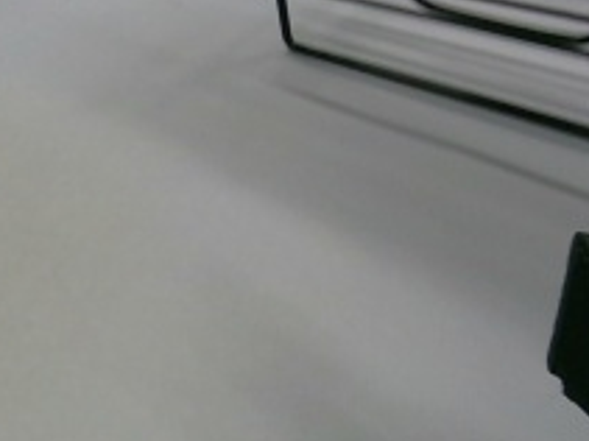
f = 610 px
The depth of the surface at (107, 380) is 0.179 m.
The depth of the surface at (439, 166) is 0.227 m.
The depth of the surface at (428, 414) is 0.167 m.
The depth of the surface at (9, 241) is 0.220 m.
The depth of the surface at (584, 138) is 0.228 m.
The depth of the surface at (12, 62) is 0.308 m.
